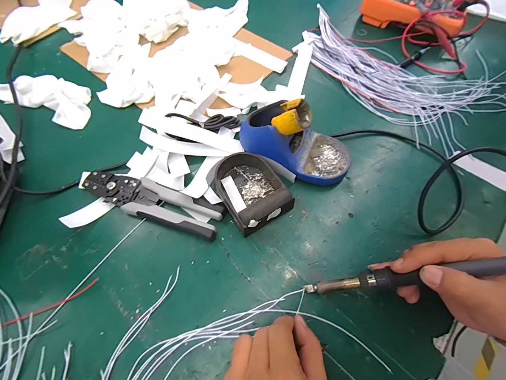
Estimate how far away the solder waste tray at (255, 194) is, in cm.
32.5
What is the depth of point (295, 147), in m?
0.290
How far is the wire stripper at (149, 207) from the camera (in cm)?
32.9
